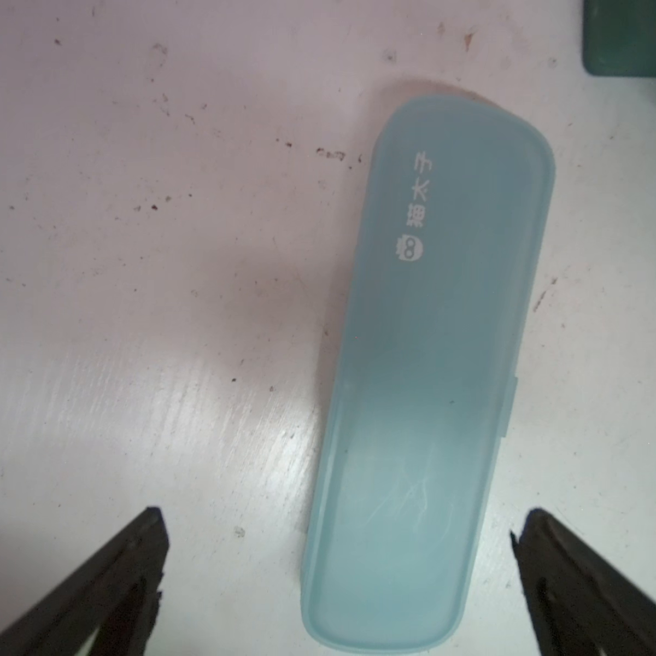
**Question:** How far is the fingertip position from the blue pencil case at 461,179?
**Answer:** Close to 0.121 m.

